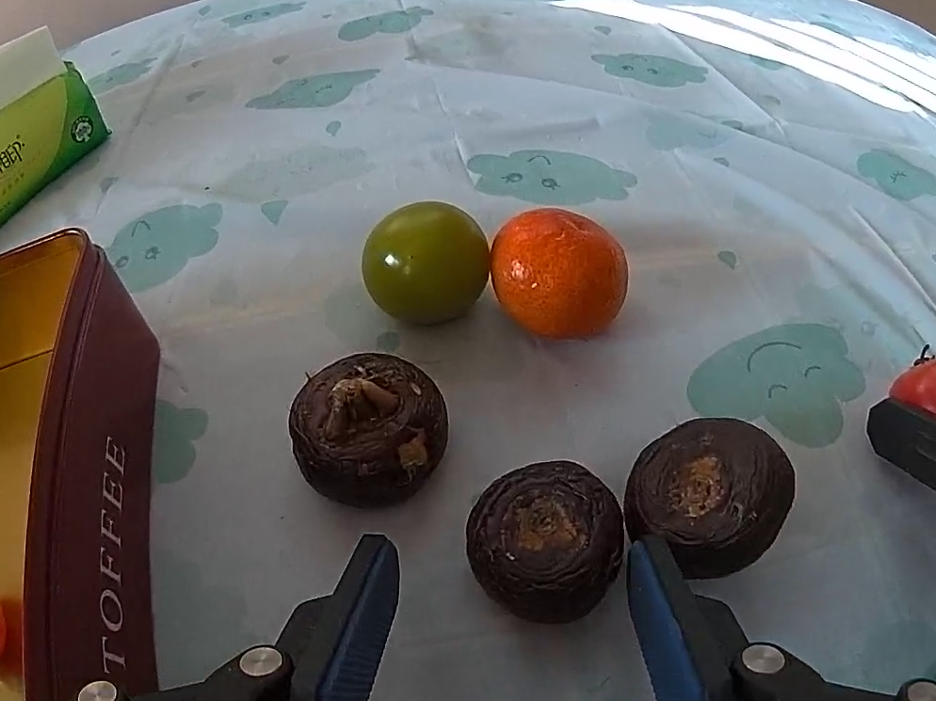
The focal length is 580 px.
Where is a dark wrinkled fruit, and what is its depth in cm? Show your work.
Position in the image: (548, 523)
Endpoints: (498, 602), (596, 476)
Size in the image = sqrt((596 - 498)^2 + (602 - 476)^2) = 160 px
Actual size ≈ 3.4 cm
Distance = focal length * actual size / size in the image = 580 * 3.4 / 160 = 12.3 cm
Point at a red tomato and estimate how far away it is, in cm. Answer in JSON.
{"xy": [935, 387], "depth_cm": 13.9}
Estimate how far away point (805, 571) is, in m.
0.14
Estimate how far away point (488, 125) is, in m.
0.24
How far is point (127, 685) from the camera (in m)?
0.10
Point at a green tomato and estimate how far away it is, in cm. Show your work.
Position in the image: (427, 251)
Endpoints: (362, 262), (489, 262)
Size in the image = 489 - 362 = 127 px
Actual size ≈ 3.6 cm
Distance = focal length * actual size / size in the image = 580 * 3.6 / 127 = 16.4 cm
